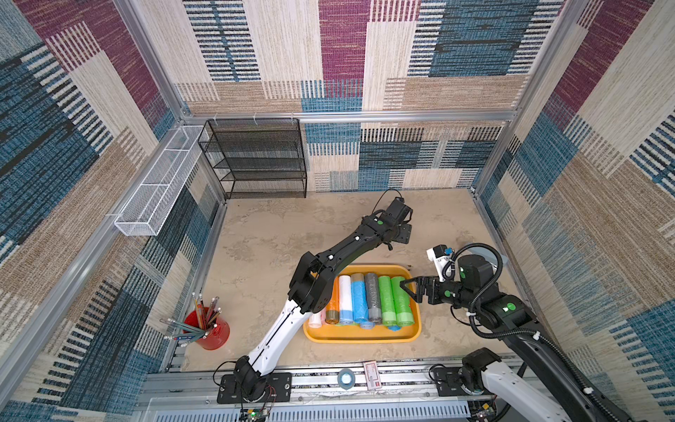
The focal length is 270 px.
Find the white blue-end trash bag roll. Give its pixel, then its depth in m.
(345, 286), 0.862 m
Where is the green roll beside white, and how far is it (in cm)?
(388, 311), 80.6 cm
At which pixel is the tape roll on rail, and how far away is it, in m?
(345, 385), 0.740 m
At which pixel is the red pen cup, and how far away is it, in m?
(203, 324), 0.788 m
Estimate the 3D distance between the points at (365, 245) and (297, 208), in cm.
56.7
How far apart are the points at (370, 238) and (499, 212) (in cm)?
72.6
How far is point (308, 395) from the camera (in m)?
0.738
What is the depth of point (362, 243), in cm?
68.3
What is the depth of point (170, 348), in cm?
87.0
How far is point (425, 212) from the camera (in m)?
1.162
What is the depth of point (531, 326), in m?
0.506
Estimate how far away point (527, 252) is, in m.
0.956
